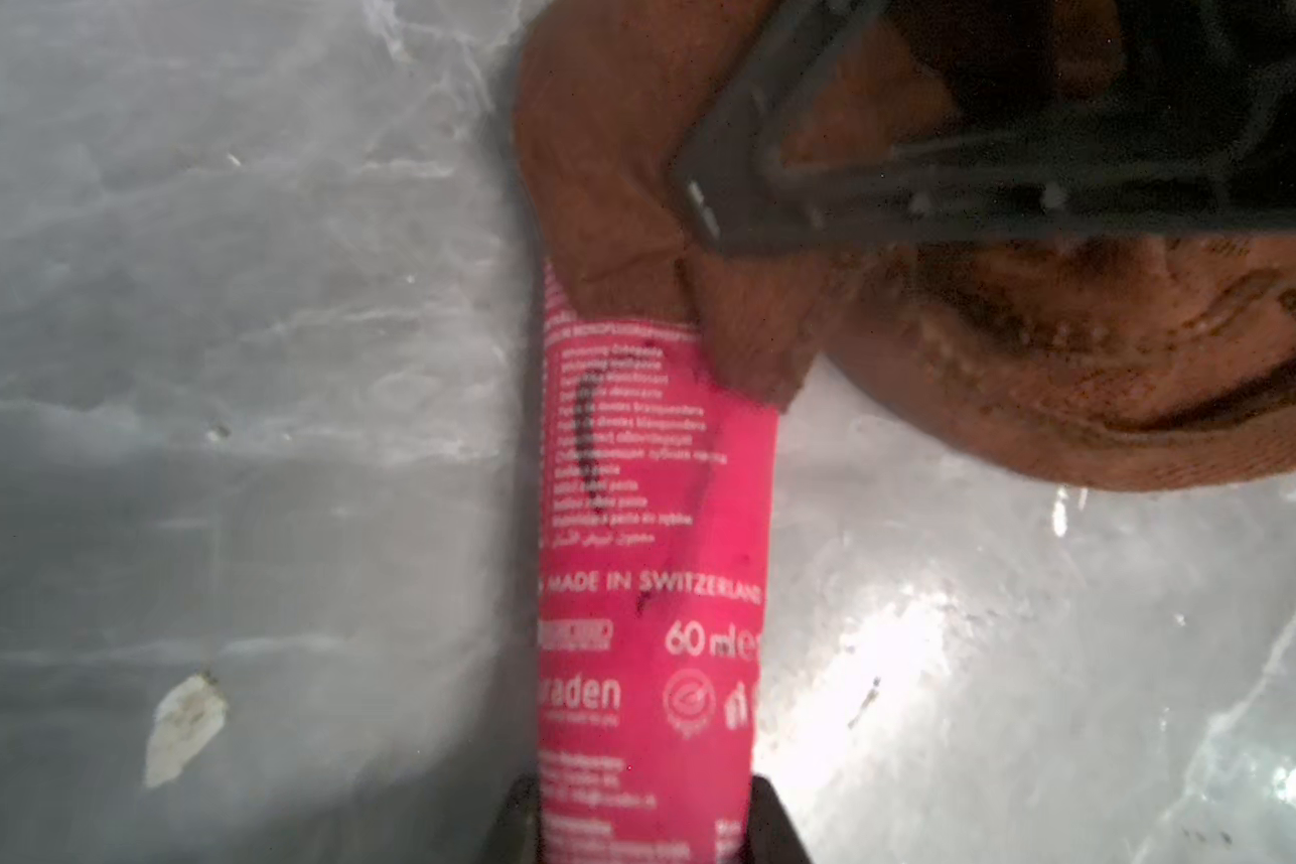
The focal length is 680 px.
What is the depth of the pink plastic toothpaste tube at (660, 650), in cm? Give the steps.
True size ≈ 3.0 cm
Opposite edges: (538, 648), (759, 652)
Size in pixels = √((759 - 538)² + (652 - 648)²) = 221 px
Distance from the camera = focal length · true size / size in pixels = 680 · 3.0 / 221 = 9.2 cm
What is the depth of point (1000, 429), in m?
0.12
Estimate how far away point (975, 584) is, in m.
0.12
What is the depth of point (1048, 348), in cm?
11.4
